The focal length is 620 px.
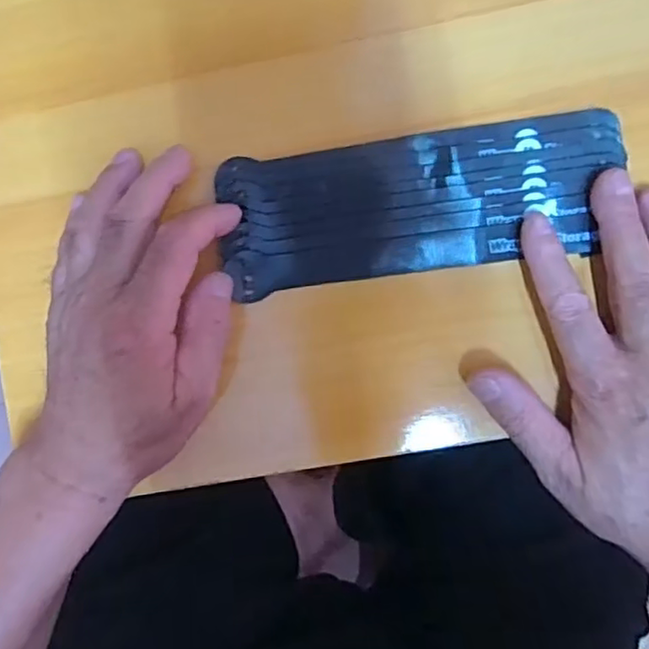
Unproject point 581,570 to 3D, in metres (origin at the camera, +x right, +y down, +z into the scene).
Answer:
(0.174, 0.165, 0.472)

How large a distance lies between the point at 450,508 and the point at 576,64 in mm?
320

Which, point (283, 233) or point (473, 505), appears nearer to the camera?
point (283, 233)

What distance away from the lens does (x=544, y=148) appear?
313mm

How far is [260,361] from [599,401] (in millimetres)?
246

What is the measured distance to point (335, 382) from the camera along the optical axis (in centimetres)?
47.9

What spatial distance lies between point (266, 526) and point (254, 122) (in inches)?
12.74

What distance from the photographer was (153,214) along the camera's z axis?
29.0cm

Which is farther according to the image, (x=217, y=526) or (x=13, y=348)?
(x=217, y=526)

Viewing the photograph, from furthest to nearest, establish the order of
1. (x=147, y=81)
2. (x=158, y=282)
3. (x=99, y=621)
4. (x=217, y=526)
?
(x=217, y=526)
(x=99, y=621)
(x=147, y=81)
(x=158, y=282)

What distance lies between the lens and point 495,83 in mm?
316

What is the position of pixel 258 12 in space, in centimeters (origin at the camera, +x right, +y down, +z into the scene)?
(-3.5, -16.3, 30.7)

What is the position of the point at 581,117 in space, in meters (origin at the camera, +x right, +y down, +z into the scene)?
(0.126, -0.104, 0.312)

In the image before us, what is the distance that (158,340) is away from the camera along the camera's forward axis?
274 mm

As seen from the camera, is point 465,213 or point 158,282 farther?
point 465,213

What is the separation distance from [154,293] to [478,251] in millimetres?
165

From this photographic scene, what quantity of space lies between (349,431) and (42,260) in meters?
0.25

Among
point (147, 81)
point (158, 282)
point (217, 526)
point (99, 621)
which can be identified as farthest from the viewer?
point (217, 526)

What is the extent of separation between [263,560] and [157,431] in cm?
25.0

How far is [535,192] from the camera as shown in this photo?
316 millimetres

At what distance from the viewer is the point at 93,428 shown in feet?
0.92

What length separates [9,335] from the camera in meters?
0.33

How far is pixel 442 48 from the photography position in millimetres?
314
